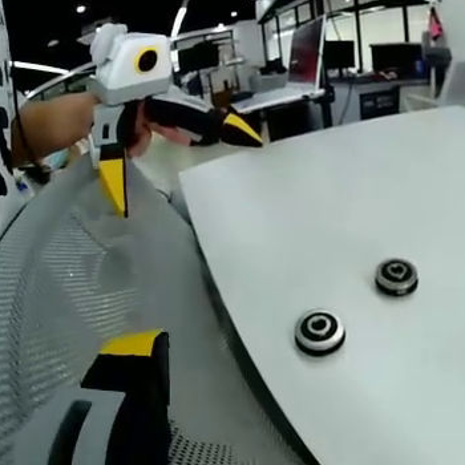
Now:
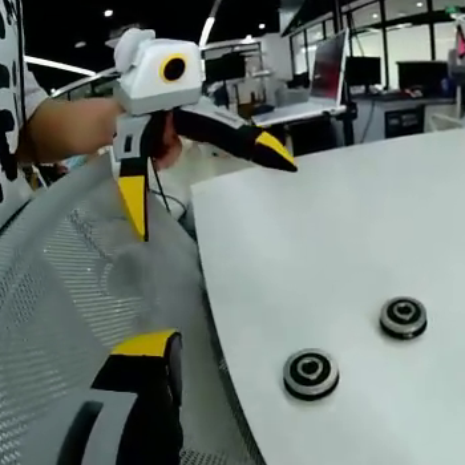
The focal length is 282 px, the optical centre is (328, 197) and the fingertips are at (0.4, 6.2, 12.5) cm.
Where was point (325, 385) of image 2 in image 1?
[334, 340]
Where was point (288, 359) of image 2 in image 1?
[299, 319]
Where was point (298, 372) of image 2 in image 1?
[308, 330]
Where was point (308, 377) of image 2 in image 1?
[318, 334]
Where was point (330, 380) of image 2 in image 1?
[338, 335]
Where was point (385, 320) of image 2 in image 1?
[380, 279]
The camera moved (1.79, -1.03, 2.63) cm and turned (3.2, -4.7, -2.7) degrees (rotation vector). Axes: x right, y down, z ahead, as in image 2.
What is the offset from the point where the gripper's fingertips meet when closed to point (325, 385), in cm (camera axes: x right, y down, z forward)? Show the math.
Match in image 1: (334, 340)
Lens distortion: noticeable, but triangulation still works here
Corrected for the turn = (334, 340) rotated by (-3.2, 4.7, 2.7) degrees = (350, 362)
Parallax in x = 350 - 325 = 25 px
Pixels from centre = 350 - 328 = 22 px
Depth = (focal length * move right - pixels from centre * move ahead) / parallax = (282 * 1.79 - 22 * 2.63) / 25 = (504.78 - 57.86) / 25 = 446.92 / 25 = 17.9 cm
Right of the camera ≈ -0.2 cm
Down from the camera ≈ 14.2 cm
From the fingertips = (right, down, depth) - fingertips = (-0.2, 14.2, 17.9) - (0.4, 6.2, 12.5) = (-0.6, 8.0, 5.4) cm
Between the fingers? no
